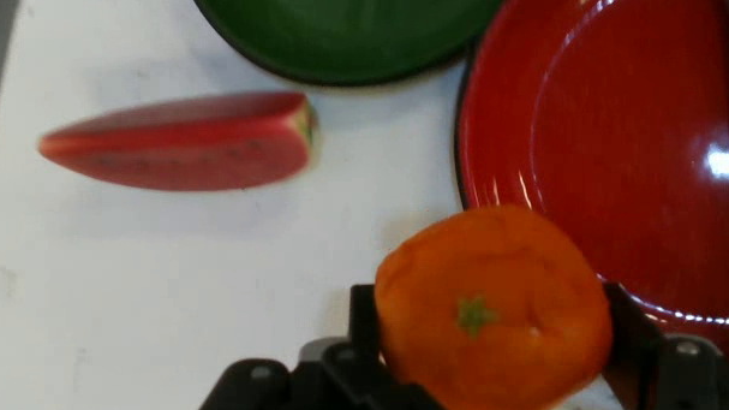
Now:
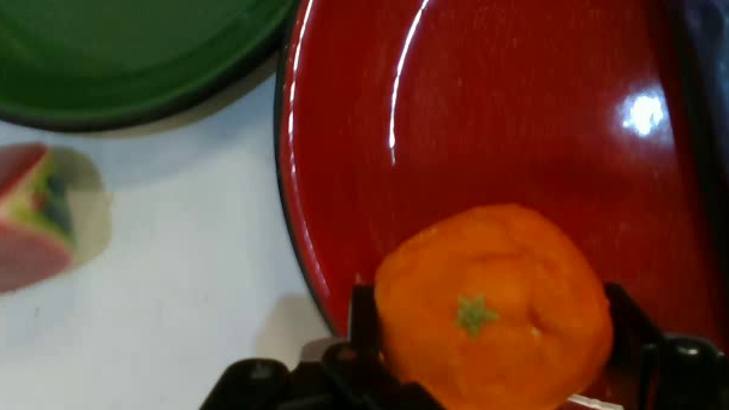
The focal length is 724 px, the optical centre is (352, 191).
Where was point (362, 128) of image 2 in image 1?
[512, 113]
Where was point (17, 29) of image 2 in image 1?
[284, 13]
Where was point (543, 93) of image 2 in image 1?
[643, 109]
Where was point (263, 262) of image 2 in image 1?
[423, 196]
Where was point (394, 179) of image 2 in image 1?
[532, 154]
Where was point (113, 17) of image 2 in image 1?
[351, 15]
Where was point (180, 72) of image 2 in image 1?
[394, 58]
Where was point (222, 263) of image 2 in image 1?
[394, 192]
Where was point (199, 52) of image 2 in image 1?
[408, 46]
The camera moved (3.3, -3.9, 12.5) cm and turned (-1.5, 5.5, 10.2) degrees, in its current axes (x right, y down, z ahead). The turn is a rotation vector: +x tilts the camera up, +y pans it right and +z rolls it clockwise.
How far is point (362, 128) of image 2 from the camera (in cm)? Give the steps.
Same point in image 1: (512, 113)
Lens distortion: small
Without the rotation = (512, 113) rotated by (1.5, -5.5, -10.2) degrees = (423, 74)
Parallax in x = 423 − 362 = 61 px
Pixels from centre = 423 − 352 = 71 px
Depth = (focal length × move right − pixels from centre × move ahead) ÷ parallax = (724 × 3.3 − 71 × 12.5) ÷ 61 = (2389.2 − 887.5) ÷ 61 = 1501.7 ÷ 61 = 24.6 cm
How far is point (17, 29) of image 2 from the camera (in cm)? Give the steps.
Same point in image 1: (284, 13)
Lens distortion: small
Without the rotation = (284, 13) rotated by (1.5, -5.5, -10.2) degrees = (180, 11)
Parallax in x = 180 − 17 = 163 px
Pixels from centre = 180 − 352 = -172 px
Depth = (focal length × move right − pixels from centre × move ahead) ÷ parallax = (724 × 3.3 − (-172) × 12.5) ÷ 163 = (2389.2 − (-2150)) ÷ 163 = 4539.2 ÷ 163 = 27.8 cm
